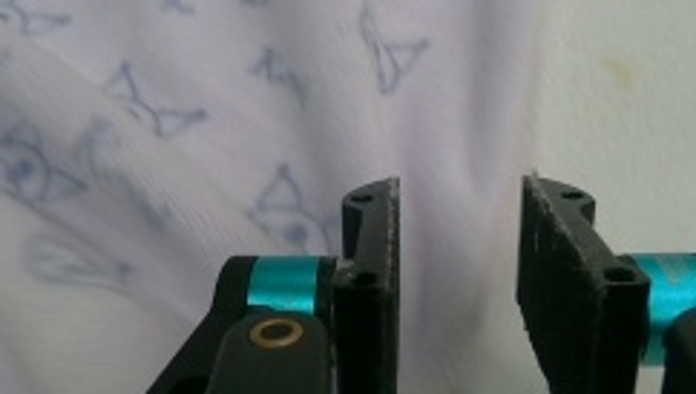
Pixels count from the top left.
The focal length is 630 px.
estimated depth of point (484,329): 124 mm
further back: point (24,127) or point (286,96): point (286,96)
further back: point (343,67) or point (450,386): point (343,67)
depth to point (116,171): 114 mm
depth at point (303,38): 160 mm
